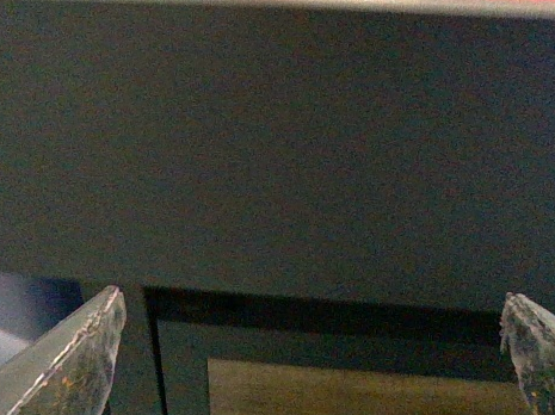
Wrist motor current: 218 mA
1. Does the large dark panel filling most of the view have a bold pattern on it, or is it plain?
The large dark panel looks plain, with no bold pattern on it.
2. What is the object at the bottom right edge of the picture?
It looks like one of the gripper's fingers.
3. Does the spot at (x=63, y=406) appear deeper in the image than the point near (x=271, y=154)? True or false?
False.
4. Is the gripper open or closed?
It is open.
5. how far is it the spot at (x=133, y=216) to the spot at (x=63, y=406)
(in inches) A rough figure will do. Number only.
4
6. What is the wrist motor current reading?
The wrist motor current is 218 mA.
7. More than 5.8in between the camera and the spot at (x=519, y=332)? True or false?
False.
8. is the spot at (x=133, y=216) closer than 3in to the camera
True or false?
False.
